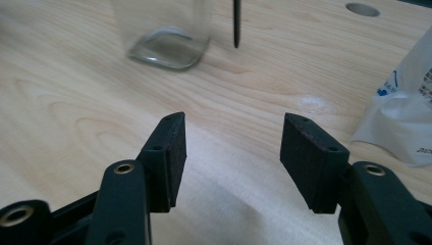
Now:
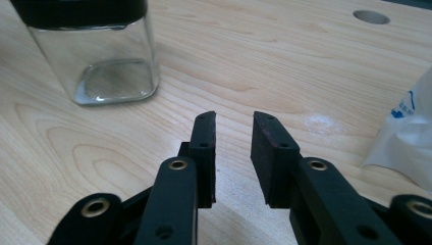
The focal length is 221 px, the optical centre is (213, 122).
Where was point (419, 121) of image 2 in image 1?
[401, 96]
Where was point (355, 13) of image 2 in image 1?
[347, 6]
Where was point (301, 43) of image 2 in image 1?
[295, 31]
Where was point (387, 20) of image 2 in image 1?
[377, 13]
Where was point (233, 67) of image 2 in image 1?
[231, 52]
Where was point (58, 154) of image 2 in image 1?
[62, 127]
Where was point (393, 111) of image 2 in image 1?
[379, 90]
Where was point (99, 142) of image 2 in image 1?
[101, 116]
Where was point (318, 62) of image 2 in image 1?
[311, 49]
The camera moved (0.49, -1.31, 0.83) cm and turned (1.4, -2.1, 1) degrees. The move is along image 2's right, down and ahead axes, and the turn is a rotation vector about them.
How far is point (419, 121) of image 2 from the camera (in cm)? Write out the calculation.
Match in image 1: (401, 96)
Lens distortion: small
Without the rotation = (401, 96) rotated by (-1.4, 2.1, -1) degrees = (414, 97)
Shift in y = 97 - 121 = -24 px
Pixels from centre = 97 - 122 = -25 px
Depth = (focal length × move down - pixels from centre × move ahead) / shift = (221 × (-1.31) - (-25) × 0.83) / (-24) = (-289.51 - (-20.75)) / (-24) = -268.76 / (-24) = 11.2 cm
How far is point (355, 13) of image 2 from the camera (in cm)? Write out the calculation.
Match in image 1: (347, 6)
Lens distortion: small
Without the rotation = (347, 6) rotated by (-1.4, 2.1, -1) degrees = (354, 8)
Shift in y = 8 - 13 = -5 px, too small to triangulate
Depth ≈ 32.9 cm
